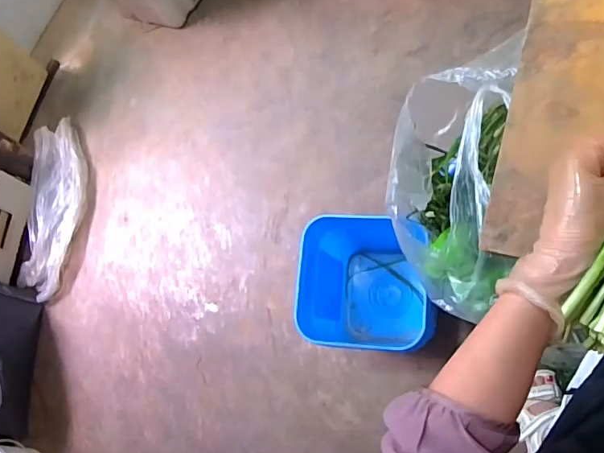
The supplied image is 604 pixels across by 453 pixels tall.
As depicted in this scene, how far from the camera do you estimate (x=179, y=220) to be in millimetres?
1290

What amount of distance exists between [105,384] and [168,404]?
224mm

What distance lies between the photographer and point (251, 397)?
3.565ft

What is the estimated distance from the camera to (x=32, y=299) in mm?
1423

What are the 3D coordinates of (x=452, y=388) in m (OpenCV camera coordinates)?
(0.099, 0.119, 0.330)

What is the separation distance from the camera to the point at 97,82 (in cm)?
162.2

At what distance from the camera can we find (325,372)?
1041mm

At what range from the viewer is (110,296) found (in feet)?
4.319

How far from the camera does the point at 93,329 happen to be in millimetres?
1317

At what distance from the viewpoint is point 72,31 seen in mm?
1772

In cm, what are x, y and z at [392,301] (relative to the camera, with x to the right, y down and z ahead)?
(18.0, 15.5, 100.5)

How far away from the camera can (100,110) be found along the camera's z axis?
5.126 ft

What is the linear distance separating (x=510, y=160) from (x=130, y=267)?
1120mm

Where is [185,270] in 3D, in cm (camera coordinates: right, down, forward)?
(-30.0, 11.8, 123.7)
